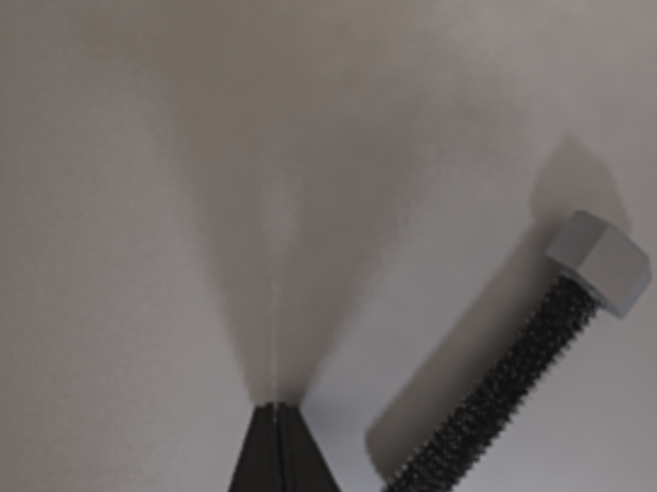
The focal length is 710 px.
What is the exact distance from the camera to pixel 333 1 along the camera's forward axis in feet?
0.49

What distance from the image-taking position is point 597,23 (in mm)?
146

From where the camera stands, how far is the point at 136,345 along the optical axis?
0.15 meters

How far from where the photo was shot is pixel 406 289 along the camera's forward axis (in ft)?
0.49

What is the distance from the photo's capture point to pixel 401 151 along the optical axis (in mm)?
149

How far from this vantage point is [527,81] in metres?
0.15

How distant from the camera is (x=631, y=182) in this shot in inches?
5.70

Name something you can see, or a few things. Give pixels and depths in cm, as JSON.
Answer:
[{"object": "bolt", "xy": [575, 296], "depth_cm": 13.3}]
